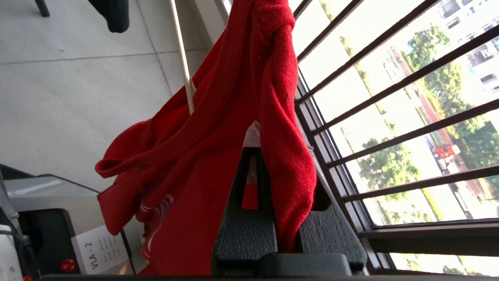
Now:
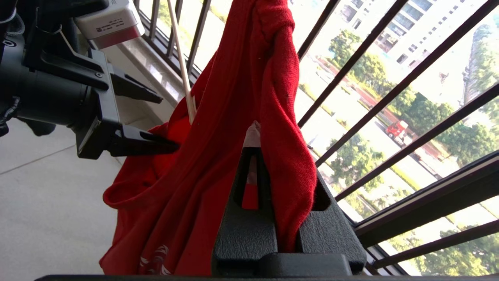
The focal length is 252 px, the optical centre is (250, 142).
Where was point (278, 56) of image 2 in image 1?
on the gripper
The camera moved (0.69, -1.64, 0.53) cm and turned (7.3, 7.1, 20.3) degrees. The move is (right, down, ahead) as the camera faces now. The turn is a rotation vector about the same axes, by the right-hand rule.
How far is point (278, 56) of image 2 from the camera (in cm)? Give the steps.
Match in image 1: it moves with the camera, so can't triangulate
Estimated depth ≈ 9.1 cm
